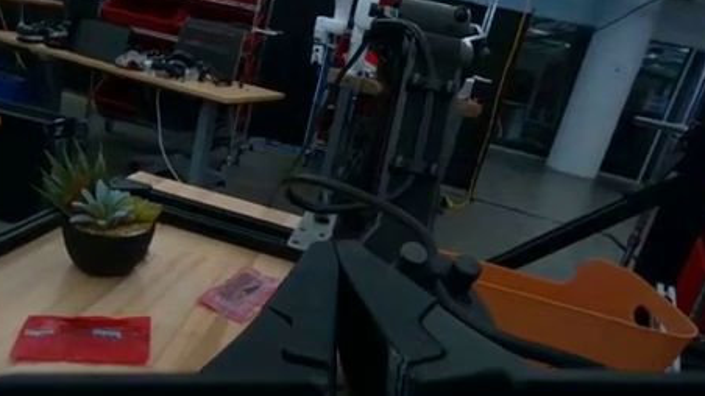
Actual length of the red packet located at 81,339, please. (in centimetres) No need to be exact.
11

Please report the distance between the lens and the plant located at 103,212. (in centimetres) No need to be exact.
52

